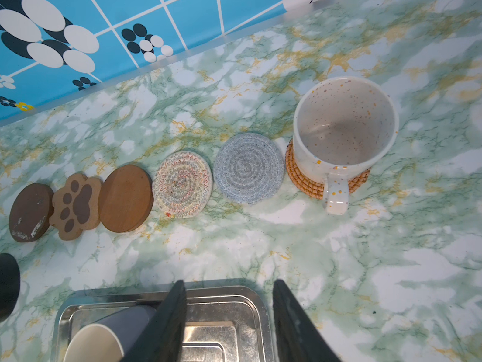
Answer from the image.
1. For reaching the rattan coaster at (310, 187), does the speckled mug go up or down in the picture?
down
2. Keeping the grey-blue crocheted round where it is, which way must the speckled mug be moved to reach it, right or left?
left
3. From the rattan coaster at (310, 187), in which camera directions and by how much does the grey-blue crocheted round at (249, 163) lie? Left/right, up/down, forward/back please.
0.078 meters left, 0.033 meters up, 0.031 meters forward
